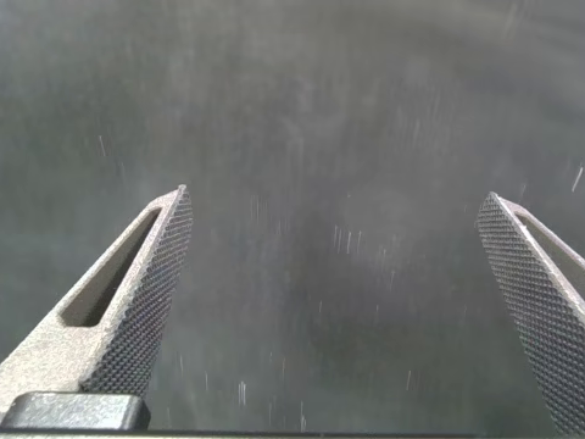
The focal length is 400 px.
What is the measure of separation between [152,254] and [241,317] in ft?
0.325

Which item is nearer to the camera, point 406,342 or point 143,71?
point 406,342

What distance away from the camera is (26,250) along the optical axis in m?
0.200

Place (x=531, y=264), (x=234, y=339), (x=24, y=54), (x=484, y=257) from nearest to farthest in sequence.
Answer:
(x=531, y=264)
(x=234, y=339)
(x=484, y=257)
(x=24, y=54)

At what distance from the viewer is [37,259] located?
0.652 feet

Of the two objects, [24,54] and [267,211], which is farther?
[24,54]

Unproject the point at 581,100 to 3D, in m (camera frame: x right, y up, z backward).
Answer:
(0.206, 0.084, -0.272)

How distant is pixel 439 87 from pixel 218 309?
20.4 cm

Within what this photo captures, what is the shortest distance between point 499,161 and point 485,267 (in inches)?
2.92

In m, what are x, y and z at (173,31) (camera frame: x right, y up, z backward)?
(-0.079, 0.126, -0.267)

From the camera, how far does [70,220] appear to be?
8.20 inches

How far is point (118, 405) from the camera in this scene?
0.220 ft

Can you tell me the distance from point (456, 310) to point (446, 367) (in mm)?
30

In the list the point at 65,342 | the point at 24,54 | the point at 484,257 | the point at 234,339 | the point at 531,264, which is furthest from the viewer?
the point at 24,54

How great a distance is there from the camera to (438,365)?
0.191m

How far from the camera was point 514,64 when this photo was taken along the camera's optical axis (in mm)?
281

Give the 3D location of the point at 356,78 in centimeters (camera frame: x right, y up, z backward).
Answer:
(4.3, 9.4, -26.4)

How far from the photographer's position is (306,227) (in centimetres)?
21.7

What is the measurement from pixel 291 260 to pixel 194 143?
90 mm

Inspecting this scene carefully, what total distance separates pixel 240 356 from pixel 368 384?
0.062m

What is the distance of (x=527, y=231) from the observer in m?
0.107

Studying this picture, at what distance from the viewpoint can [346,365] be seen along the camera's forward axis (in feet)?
0.619

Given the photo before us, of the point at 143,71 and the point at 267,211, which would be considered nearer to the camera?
the point at 267,211
